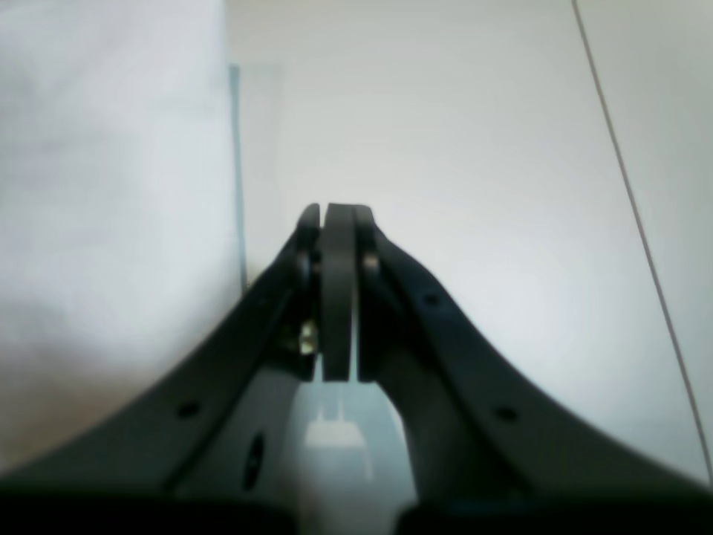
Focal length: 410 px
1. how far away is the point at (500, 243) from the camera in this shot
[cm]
About 18.2 cm
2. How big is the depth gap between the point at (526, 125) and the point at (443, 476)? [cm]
About 12.6 cm
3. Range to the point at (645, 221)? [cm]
About 18.8 cm
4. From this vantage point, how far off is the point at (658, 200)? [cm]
About 19.0 cm
